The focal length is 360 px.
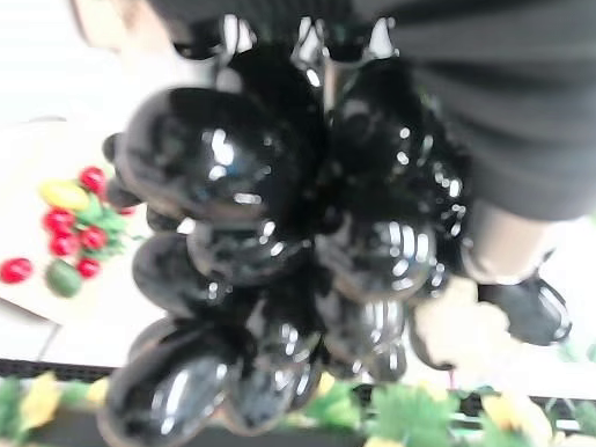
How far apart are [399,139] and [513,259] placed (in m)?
0.039

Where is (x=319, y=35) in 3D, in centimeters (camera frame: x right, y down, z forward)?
(0.7, -5.5, 10.8)

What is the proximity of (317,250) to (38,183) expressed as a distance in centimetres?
87.1

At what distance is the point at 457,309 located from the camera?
0.373ft

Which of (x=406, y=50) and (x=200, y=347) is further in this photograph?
(x=200, y=347)

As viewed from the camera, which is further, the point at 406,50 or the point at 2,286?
the point at 2,286

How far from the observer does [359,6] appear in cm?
5.9

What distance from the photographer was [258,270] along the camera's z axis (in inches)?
3.34

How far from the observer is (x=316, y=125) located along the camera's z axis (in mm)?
92

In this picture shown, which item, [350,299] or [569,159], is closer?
[569,159]

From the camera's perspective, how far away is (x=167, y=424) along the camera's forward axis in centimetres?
7.7

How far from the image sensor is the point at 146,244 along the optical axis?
0.335 ft

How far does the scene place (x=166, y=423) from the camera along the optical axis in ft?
0.252

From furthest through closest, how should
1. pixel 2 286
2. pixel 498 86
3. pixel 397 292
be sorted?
pixel 2 286 > pixel 397 292 > pixel 498 86

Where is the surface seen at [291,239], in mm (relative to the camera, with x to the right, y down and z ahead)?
(-2, 4, 85)

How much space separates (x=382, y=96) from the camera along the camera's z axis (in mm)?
84

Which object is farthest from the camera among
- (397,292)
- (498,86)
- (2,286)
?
(2,286)

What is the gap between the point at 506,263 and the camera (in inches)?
3.28

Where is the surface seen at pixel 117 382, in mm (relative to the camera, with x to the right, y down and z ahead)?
(-39, 34, 82)

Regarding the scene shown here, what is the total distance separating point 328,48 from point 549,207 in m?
0.076

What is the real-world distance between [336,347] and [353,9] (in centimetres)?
7.3

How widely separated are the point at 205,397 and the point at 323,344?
34mm

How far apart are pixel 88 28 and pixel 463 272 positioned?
1.031 metres
